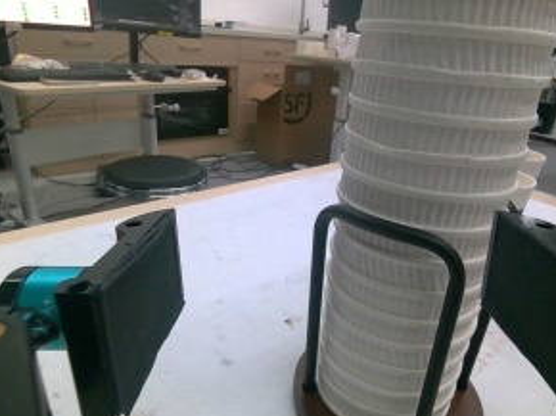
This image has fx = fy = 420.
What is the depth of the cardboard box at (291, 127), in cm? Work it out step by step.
Actual size ~ 60.4 cm
Endpoints: (291, 66), (291, 161)
Size in pixels = 161 - 66 = 95 px
Depth = focal length * actual size / size in pixels = 420 * 60.4 / 95 = 267.0 cm
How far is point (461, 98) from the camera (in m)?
0.14
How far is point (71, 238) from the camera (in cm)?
39.8
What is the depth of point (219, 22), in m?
2.88
